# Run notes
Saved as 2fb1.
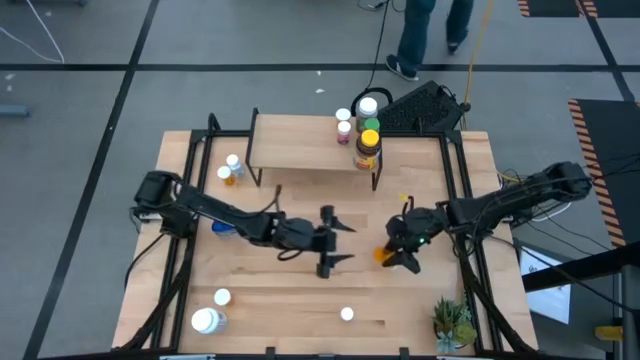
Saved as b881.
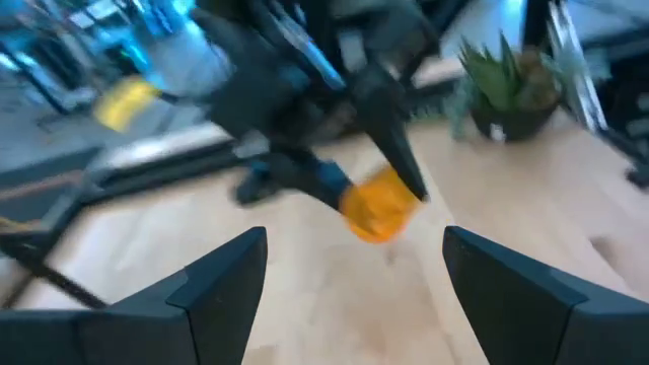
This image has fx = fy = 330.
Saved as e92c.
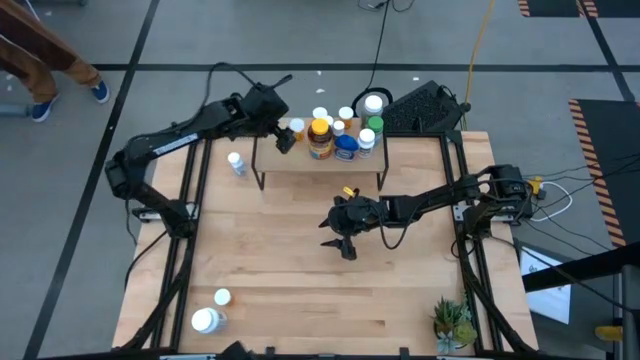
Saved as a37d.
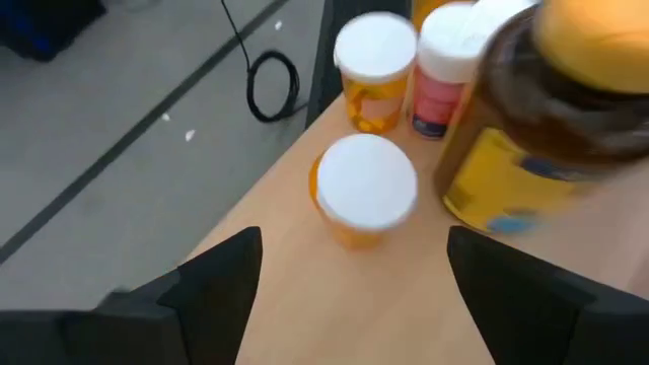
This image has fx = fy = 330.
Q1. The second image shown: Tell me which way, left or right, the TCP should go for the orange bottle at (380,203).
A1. right

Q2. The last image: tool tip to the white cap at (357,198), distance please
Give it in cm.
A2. 3.6

